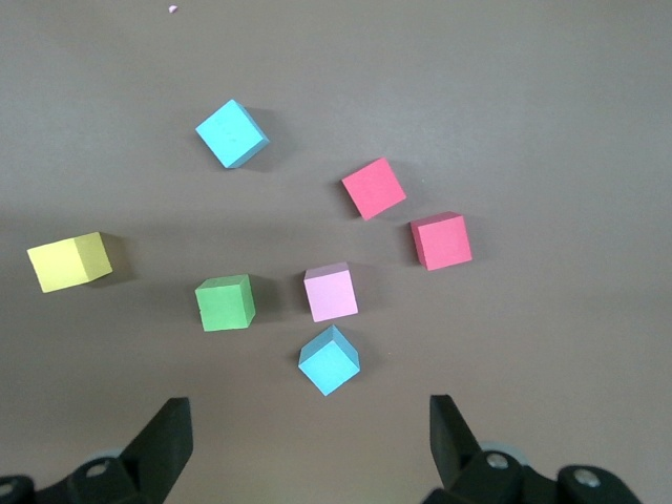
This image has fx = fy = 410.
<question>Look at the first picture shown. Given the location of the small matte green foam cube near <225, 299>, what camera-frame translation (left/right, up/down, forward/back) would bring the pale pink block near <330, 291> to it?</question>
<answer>Left 0.137 metres, down 0.011 metres, forward 0.001 metres.</answer>
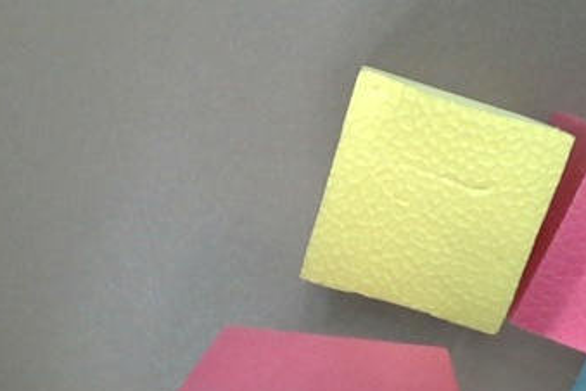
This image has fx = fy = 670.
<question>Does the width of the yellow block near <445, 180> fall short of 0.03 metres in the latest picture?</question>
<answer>No.</answer>
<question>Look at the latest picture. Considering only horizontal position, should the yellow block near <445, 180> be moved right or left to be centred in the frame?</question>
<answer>Left.</answer>
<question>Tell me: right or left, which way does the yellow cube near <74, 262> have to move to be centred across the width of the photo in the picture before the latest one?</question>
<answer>Right.</answer>
